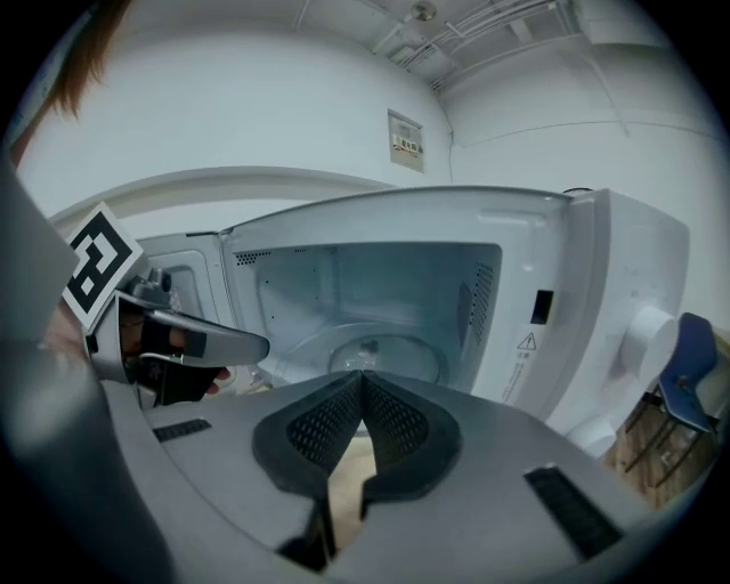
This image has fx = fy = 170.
| point [264, 371] depth (from camera) | 22.8 cm |
| point [354, 165] z-depth | 105.1 cm |
| point [225, 173]-point [209, 246] closer to camera | Point [209, 246] |
| point [355, 249] depth beyond point [265, 356] | 29.2 cm |
| point [354, 165] / point [209, 246] distance | 119.2 cm |
| point [361, 338] z distance from camera | 32.9 cm |
